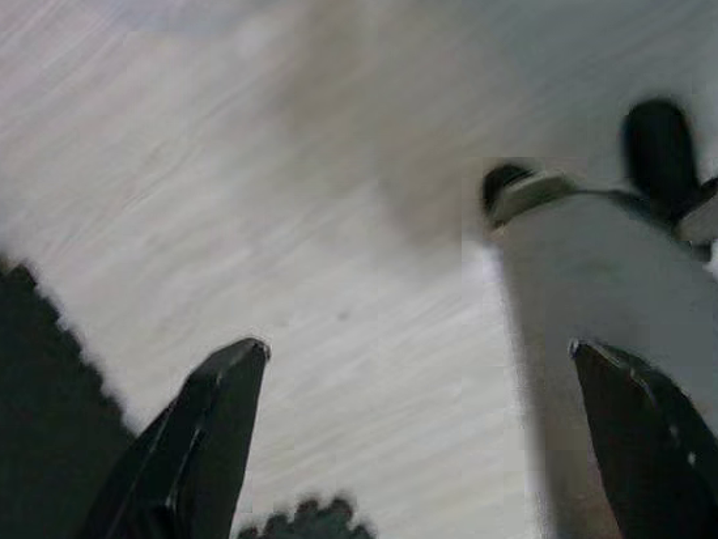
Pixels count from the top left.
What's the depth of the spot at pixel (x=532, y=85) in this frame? About 53.4 centimetres.
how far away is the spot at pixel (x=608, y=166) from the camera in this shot Approximately 54.4 centimetres.
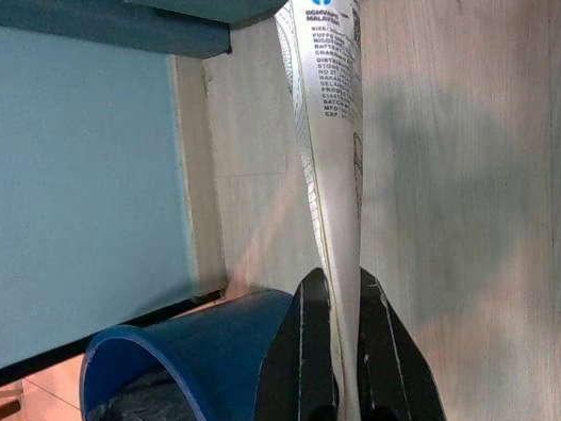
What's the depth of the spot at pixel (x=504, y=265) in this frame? About 52.2 centimetres.
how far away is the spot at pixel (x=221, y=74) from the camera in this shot Approximately 78.6 centimetres.
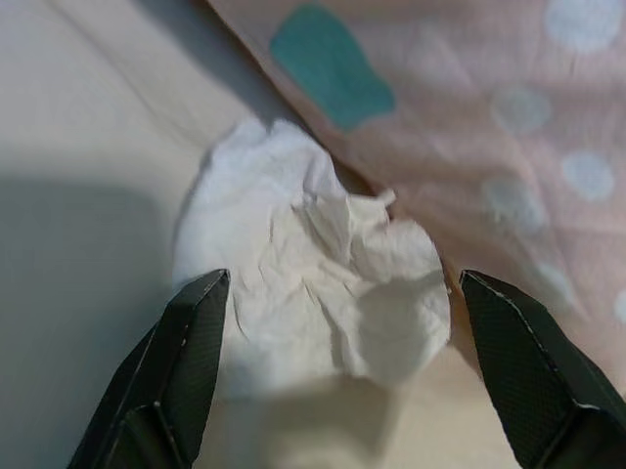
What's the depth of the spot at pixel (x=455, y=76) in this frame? About 9.7 centimetres.
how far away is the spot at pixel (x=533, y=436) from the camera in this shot Approximately 7.5 centimetres.
